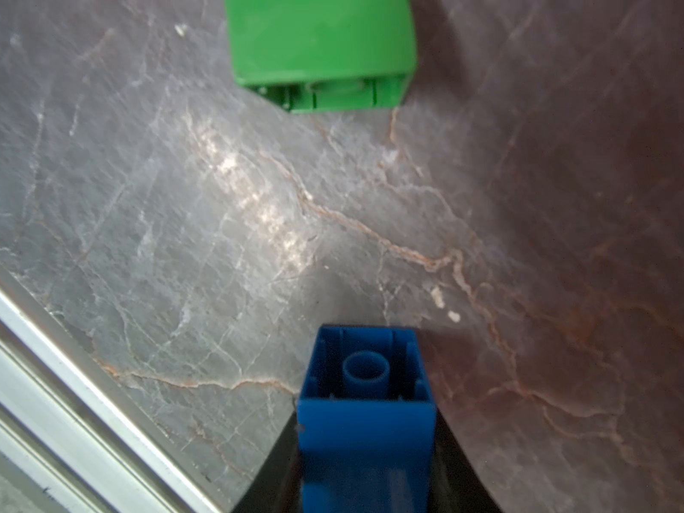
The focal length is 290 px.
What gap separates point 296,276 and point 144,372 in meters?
0.07

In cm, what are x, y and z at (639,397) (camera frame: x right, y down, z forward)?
(10.1, 4.5, 9.3)

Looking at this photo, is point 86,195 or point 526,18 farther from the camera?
point 86,195

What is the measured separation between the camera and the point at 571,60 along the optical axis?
0.227ft

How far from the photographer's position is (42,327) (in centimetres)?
11.0

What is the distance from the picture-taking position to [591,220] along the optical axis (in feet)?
0.26

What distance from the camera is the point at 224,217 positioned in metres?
0.09

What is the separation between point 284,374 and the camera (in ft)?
0.34

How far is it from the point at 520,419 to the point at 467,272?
0.06 meters

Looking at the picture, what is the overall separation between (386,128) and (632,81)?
6.4 centimetres

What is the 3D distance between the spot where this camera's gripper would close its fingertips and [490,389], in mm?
47

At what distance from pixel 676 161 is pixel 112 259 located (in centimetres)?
17.0

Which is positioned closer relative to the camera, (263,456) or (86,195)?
(86,195)

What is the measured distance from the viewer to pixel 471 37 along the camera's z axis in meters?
0.07

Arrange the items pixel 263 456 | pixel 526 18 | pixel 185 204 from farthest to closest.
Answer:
pixel 263 456 > pixel 185 204 > pixel 526 18

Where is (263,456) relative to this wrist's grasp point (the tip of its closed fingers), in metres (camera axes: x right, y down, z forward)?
(-0.035, 0.025, 0.021)

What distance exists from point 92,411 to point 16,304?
0.04 m

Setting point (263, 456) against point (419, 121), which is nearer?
point (419, 121)

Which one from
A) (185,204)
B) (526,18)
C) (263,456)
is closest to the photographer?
(526,18)

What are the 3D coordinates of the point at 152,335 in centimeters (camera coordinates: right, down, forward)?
(-6.6, 2.6, 10.6)

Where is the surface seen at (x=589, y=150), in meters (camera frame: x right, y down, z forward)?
(0.068, -0.027, 0.074)

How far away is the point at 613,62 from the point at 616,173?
0.03 meters

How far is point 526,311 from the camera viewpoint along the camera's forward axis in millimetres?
89

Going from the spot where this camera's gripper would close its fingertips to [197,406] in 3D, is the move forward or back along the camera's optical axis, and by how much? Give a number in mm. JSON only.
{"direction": "forward", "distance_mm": 18}

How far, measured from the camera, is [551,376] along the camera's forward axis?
94 millimetres

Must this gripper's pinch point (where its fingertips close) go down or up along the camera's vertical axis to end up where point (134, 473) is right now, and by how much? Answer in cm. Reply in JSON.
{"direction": "down", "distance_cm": 3.6}

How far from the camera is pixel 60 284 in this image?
105 mm
